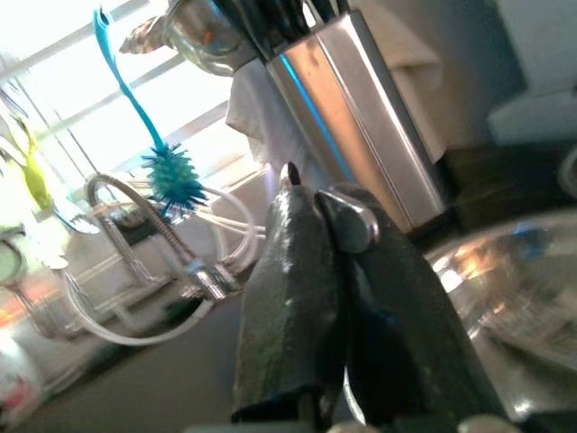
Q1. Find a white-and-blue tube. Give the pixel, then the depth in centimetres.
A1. No white-and-blue tube visible

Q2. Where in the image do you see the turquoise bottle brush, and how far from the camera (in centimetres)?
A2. (167,176), 40 centimetres

